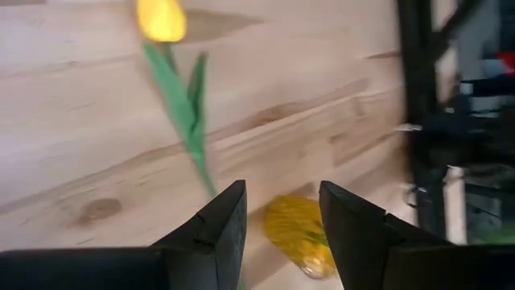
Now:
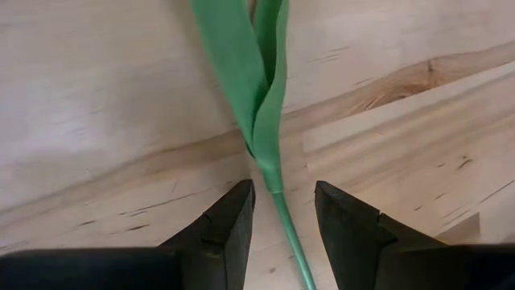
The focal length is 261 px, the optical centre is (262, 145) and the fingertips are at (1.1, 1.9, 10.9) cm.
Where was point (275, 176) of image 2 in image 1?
[201, 161]
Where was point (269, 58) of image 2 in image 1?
[197, 112]
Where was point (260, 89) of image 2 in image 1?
[192, 125]
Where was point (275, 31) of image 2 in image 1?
[199, 95]
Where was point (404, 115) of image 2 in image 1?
[264, 132]
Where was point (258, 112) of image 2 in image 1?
[192, 134]
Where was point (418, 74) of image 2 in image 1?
[269, 113]
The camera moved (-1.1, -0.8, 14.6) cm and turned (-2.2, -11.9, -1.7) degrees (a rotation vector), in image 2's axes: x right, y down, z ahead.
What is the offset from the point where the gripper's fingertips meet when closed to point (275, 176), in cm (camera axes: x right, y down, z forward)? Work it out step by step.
Same point in image 1: (201, 161)
Lens distortion: small
Corrected for the turn = (201, 161) rotated by (2.2, 11.9, 1.7) degrees = (256, 150)
Disparity in y = 150 - 176 = -26 px
Pixels from centre = 150 - 145 = 5 px
Depth = (focal length * move down - pixels from centre * move ahead) / disparity = (261 * (-0.8) - 5 * 14.6) / (-26) = (-208.8 - 73) / (-26) = -281.8 / (-26) = 10.8 cm
Right of the camera = (x - centre x) * depth / focal length = (275 - 262) * 10.8 / 261 = 0.5 cm
Down from the camera = (y - centre y) * depth / focal length = (176 - 145) * 10.8 / 261 = 1.3 cm
Offset = (right, down, depth) - fingertips = (0.5, 1.3, 10.8) - (1.1, 1.9, 10.9) = (-0.6, -0.6, -0.1) cm
Between the fingers? yes
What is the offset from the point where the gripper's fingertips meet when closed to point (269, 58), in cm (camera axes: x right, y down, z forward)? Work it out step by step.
Same point in image 1: (197, 112)
Lens distortion: small
Corrected for the turn = (197, 112) rotated by (2.2, 11.9, 1.7) degrees = (253, 102)
Disparity in y = 102 - 58 = 44 px
Pixels from centre = 102 - 145 = -43 px
Depth = (focal length * move down - pixels from centre * move ahead) / disparity = (261 * (-0.8) - (-43) * 14.6) / 44 = (-208.8 - (-627.8)) / 44 = 419 / 44 = 9.5 cm
Right of the camera = (x - centre x) * depth / focal length = (269 - 262) * 9.5 / 261 = 0.3 cm
Down from the camera = (y - centre y) * depth / focal length = (58 - 145) * 9.5 / 261 = -3.2 cm
Offset = (right, down, depth) - fingertips = (0.3, -3.2, 9.5) - (1.1, 1.9, 10.9) = (-0.8, -5.1, -1.4) cm
Between the fingers? no
